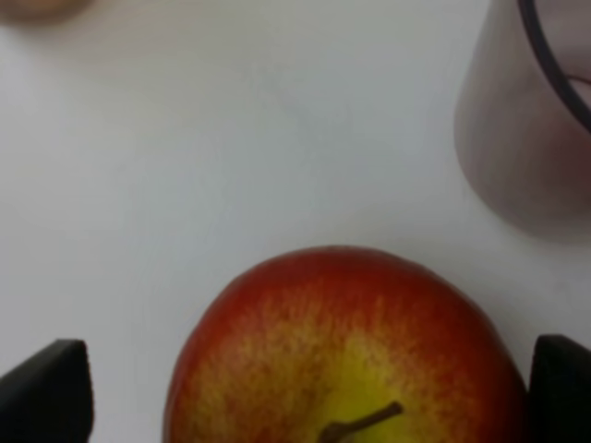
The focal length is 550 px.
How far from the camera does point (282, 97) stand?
0.625 feet

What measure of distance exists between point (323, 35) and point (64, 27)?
0.09 metres

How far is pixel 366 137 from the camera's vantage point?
187mm

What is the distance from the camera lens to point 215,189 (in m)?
0.19

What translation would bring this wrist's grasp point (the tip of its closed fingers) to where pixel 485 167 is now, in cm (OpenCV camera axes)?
(4.7, -4.7, 3.1)

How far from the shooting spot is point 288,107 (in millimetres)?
190

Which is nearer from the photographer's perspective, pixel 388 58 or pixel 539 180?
pixel 539 180

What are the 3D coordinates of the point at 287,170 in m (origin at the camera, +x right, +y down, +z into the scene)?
(-0.003, -0.019, 0.188)

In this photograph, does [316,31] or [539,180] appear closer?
[539,180]

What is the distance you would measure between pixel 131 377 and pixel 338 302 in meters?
0.11

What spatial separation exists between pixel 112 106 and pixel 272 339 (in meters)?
0.12

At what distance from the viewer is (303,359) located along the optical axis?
105 millimetres

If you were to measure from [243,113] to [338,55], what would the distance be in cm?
3.8

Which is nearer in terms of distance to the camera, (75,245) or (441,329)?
(441,329)

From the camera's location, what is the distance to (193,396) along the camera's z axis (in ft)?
0.36

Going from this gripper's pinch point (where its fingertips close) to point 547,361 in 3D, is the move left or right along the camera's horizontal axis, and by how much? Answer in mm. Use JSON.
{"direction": "right", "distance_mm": 46}

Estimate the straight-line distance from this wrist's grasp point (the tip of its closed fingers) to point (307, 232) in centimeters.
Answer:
7.1

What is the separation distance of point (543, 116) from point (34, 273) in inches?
6.56

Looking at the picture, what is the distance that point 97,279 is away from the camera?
190mm

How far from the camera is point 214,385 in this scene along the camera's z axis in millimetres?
108

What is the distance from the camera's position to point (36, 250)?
193 millimetres

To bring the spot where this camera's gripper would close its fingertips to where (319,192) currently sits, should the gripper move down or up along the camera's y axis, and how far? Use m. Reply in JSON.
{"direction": "up", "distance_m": 0.042}

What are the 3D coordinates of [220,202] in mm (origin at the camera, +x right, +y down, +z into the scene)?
(-26, -8, 189)

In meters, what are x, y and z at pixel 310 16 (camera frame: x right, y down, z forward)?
(0.005, -0.072, 0.193)
